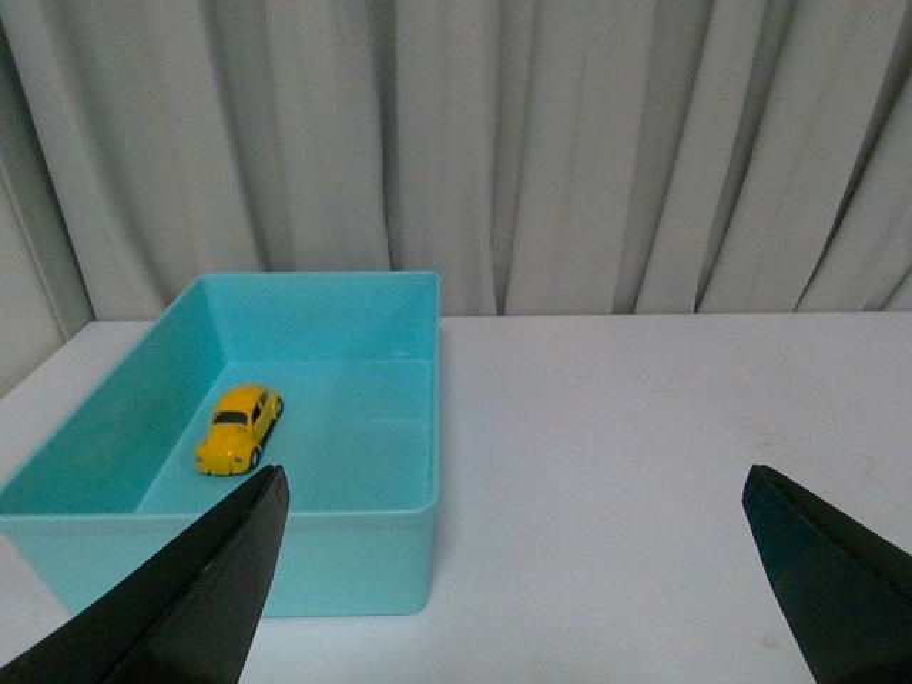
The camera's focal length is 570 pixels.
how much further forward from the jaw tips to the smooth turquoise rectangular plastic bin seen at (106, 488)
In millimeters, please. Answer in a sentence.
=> The remaining forward travel before the fingers are even with the smooth turquoise rectangular plastic bin seen at (106, 488) is 222mm.
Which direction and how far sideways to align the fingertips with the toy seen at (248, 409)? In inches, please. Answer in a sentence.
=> For the fingers to line up with the toy seen at (248, 409), the hand should shift 6.9in to the left.
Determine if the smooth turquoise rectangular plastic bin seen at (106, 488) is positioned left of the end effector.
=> yes
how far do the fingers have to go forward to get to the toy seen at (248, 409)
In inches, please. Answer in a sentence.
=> Looking down the gripper's axis, the fingertips are behind the toy seen at (248, 409) by 11.6in.
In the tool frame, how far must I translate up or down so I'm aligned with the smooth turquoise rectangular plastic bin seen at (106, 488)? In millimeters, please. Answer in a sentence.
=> The up/down move of the end effector in its own frame that lines it up with the smooth turquoise rectangular plastic bin seen at (106, 488) is 217mm down.
